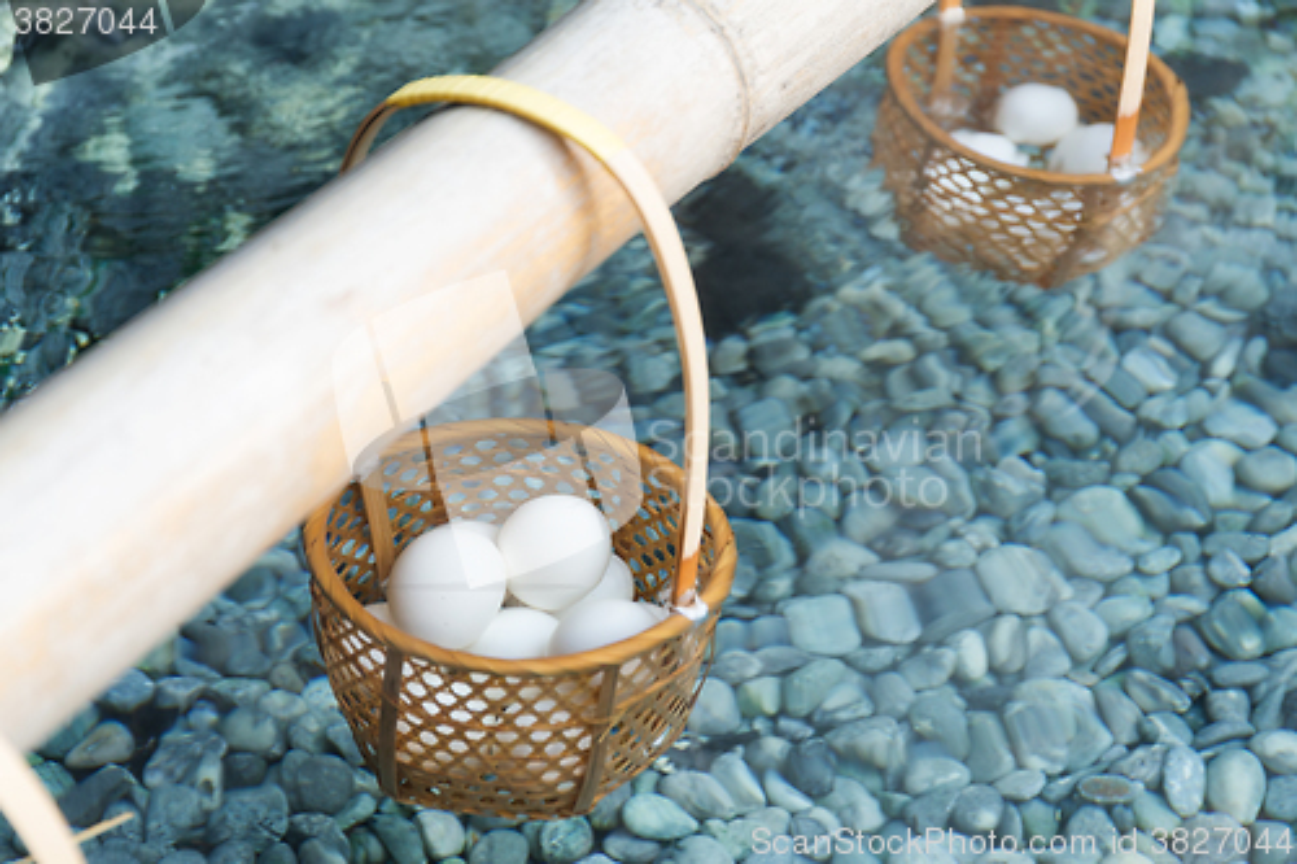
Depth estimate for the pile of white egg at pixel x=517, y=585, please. Depth: 91.3cm.
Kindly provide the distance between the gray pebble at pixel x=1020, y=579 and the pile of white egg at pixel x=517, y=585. 37.5cm or so.
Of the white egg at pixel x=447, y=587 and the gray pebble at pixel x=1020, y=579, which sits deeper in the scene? The gray pebble sits farther back.
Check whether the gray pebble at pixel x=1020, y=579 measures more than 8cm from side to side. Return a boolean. False
